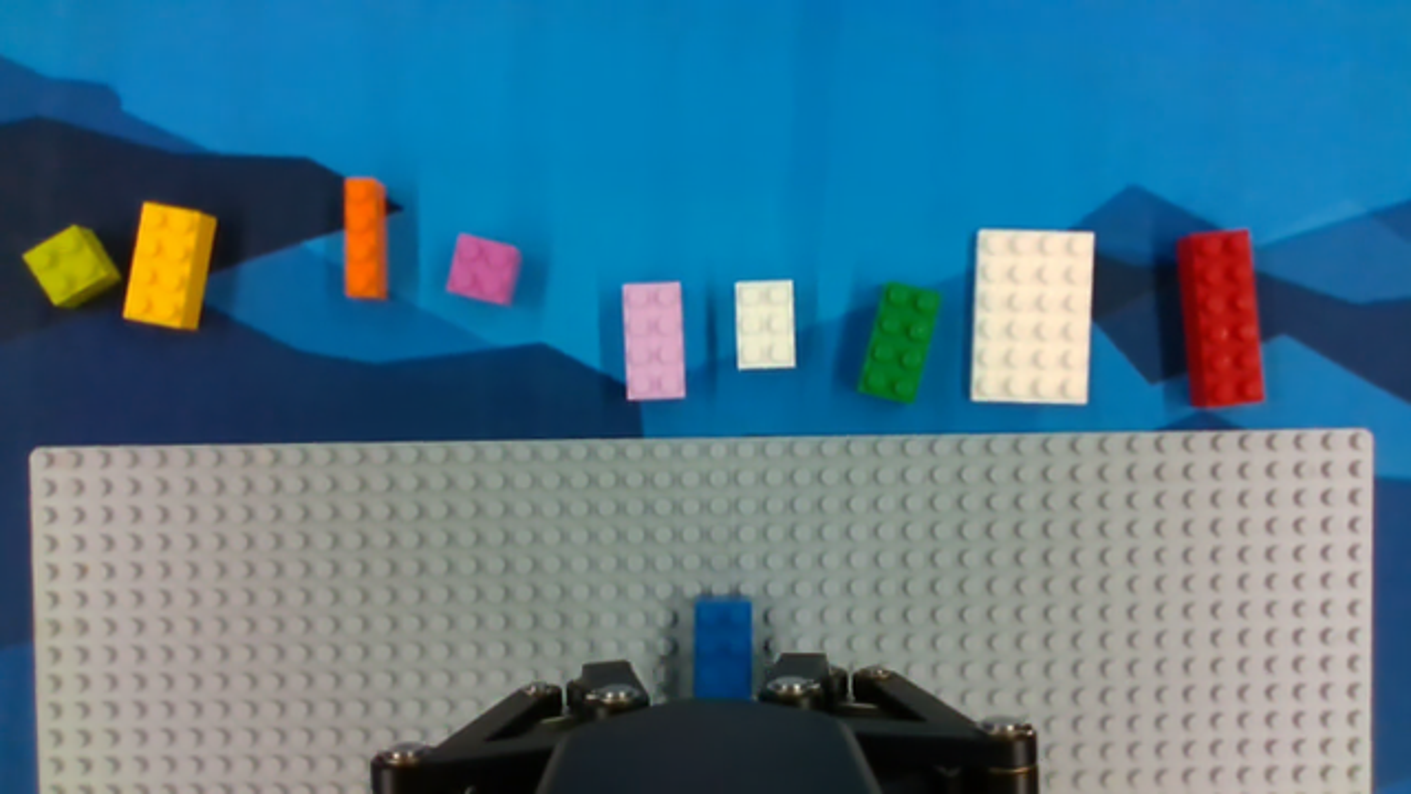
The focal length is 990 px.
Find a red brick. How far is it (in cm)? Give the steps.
Location: (1218, 316)
Opposite edges: (1212, 233), (1229, 406)
Apparent size = √((1229 − 1212)² + (406 − 233)²) = 174 px
Physical size ≈ 4.8 cm
Distance = focal length × physical size / apparent size = 990 × 4.8 / 174 = 27.3 cm
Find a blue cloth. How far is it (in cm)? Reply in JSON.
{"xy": [660, 133], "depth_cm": 28.6}
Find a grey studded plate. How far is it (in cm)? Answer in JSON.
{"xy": [1147, 596], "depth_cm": 28.9}
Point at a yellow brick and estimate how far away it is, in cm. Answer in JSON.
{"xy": [170, 263], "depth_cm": 27.7}
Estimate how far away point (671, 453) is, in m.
0.287
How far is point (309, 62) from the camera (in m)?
0.286
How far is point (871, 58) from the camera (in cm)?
28.6
